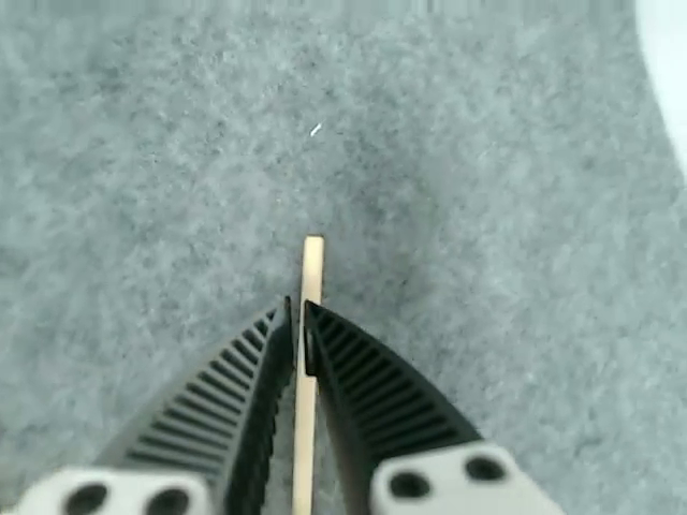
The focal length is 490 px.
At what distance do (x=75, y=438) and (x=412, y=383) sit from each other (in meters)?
0.103

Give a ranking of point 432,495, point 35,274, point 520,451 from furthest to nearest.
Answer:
1. point 520,451
2. point 35,274
3. point 432,495

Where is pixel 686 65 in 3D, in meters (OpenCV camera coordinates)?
(0.134, -0.071, 0.184)

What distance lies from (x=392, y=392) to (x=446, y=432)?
13mm

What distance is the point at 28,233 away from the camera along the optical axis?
0.131m

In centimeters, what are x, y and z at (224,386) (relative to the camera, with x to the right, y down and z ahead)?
(-2.1, 2.6, 9.5)

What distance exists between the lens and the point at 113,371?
141 millimetres

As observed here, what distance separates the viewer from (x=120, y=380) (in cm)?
14.2

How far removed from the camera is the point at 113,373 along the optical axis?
0.464 feet

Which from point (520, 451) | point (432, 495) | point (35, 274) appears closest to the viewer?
point (432, 495)

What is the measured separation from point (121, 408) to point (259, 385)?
0.219 ft

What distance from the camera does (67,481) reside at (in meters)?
0.072

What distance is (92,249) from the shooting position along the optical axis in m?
0.136

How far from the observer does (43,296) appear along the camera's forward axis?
13.4cm

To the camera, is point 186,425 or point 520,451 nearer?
point 186,425

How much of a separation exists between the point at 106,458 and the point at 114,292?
68mm

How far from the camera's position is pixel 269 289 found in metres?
0.152

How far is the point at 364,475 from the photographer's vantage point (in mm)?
78

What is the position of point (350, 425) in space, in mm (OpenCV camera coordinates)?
(3, 31, 89)

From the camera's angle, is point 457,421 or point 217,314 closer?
point 457,421

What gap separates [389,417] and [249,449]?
26mm

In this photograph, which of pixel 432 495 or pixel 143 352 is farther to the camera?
pixel 143 352
